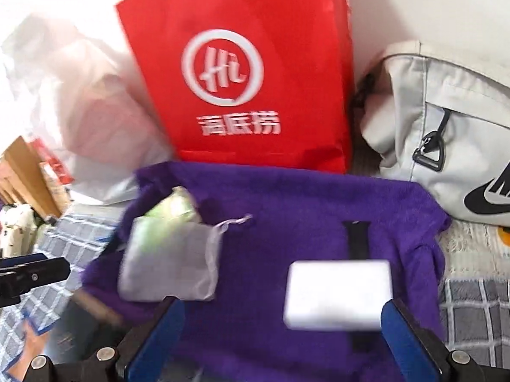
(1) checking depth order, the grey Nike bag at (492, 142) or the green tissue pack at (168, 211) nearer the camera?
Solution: Looks like the grey Nike bag.
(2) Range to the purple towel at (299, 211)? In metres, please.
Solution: Depth: 0.287 metres.
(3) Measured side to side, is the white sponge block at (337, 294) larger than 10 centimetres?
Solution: Nope.
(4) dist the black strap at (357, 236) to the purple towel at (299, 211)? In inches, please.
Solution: ~2.7 inches
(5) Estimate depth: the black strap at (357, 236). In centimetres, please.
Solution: The camera is 25.8 centimetres from the black strap at (357, 236).
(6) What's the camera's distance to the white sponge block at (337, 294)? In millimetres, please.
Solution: I'd say 190 millimetres.
